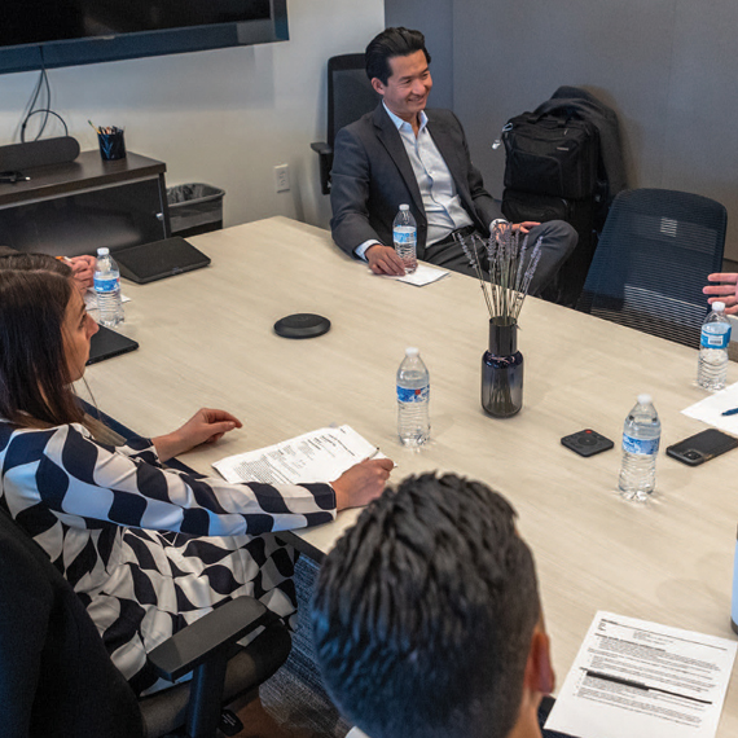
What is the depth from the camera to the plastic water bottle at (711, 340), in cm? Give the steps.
Edge pixels: (718, 301), (710, 392)
Physical span across the view ~ 20.6 cm
Span in pixels = sqrt((718 - 710)**2 + (392 - 301)**2) = 91 px
Focal length ~ 1000 px
Depth = focal length * physical span / span in pixels = 1000 * 20.6 / 91 = 226.4 cm
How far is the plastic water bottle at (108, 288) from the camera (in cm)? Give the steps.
Edge pixels: (103, 247), (112, 328)
Physical span across the view ~ 22.6 cm
Span in pixels = sqrt((112 - 103)**2 + (328 - 247)**2) = 81 px
Depth = focal length * physical span / span in pixels = 1000 * 22.6 / 81 = 279.0 cm
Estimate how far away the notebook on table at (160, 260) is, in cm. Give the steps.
Edge pixels: (120, 275), (204, 254)
Physical span across the view ~ 27.4 cm
Span in pixels = sqrt((204 - 120)**2 + (275 - 254)**2) = 87 px
Depth = focal length * physical span / span in pixels = 1000 * 27.4 / 87 = 314.9 cm
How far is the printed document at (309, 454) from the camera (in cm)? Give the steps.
Edge pixels: (228, 481), (366, 439)
Physical span across the view ~ 28.9 cm
Span in pixels = sqrt((366 - 228)**2 + (481 - 439)**2) = 144 px
Depth = focal length * physical span / span in pixels = 1000 * 28.9 / 144 = 200.7 cm
